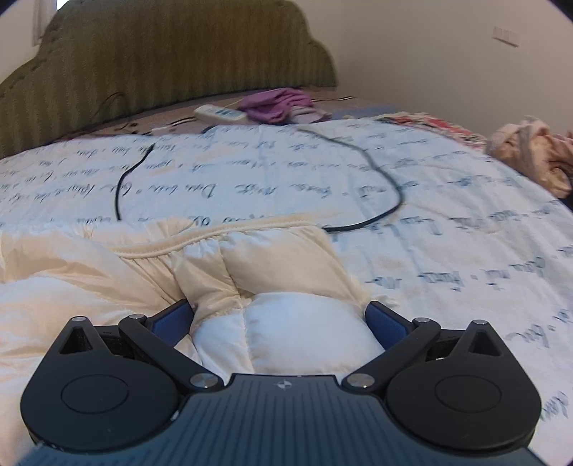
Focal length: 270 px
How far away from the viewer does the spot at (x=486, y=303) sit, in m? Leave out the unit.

0.159

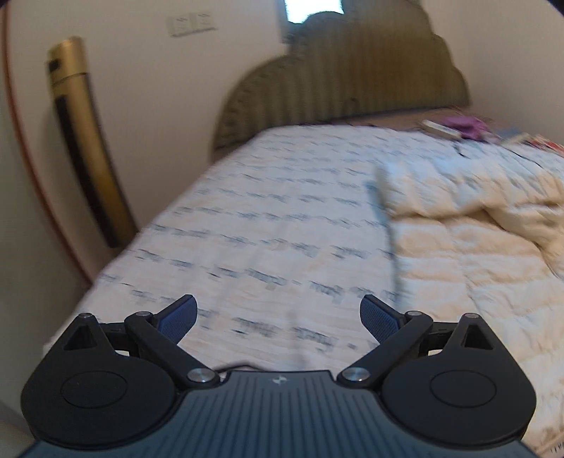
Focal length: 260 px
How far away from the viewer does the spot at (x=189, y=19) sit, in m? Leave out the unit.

0.696

